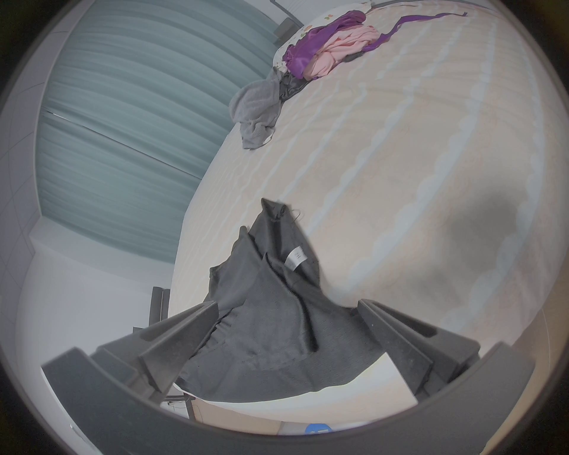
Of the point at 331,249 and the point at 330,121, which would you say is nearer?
the point at 331,249

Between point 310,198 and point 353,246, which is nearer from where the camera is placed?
point 353,246

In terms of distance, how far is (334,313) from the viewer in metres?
0.10

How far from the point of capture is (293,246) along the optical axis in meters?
0.17

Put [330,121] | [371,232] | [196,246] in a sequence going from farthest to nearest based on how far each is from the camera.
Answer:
[196,246] → [330,121] → [371,232]

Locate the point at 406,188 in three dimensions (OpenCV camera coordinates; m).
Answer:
(0.101, -0.032, 0.104)

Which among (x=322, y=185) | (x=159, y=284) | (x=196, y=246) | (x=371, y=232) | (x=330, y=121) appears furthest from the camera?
(x=159, y=284)

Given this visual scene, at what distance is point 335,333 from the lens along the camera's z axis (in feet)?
0.32

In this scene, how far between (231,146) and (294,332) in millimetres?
834

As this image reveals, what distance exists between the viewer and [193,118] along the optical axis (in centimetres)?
109.5

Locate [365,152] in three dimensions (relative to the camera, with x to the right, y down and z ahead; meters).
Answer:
(0.088, -0.081, 0.145)

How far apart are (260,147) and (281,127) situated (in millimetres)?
77

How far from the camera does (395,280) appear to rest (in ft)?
0.30

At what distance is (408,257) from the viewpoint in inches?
3.59

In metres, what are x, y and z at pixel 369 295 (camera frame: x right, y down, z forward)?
(0.066, 0.053, 0.104)

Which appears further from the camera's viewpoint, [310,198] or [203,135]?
[203,135]

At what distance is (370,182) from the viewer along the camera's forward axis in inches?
5.21

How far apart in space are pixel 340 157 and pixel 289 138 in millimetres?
151

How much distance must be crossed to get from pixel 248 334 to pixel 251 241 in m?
0.12

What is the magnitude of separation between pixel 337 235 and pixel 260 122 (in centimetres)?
34.3

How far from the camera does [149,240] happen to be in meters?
1.76

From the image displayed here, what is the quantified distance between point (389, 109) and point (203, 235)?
58.6 cm

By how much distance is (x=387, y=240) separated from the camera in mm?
107
